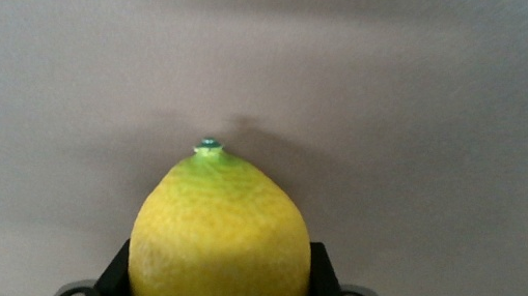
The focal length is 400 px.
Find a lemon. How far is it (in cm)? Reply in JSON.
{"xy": [220, 241], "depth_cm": 11.8}
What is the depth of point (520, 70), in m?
0.14
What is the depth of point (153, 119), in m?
0.15
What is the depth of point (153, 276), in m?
0.12
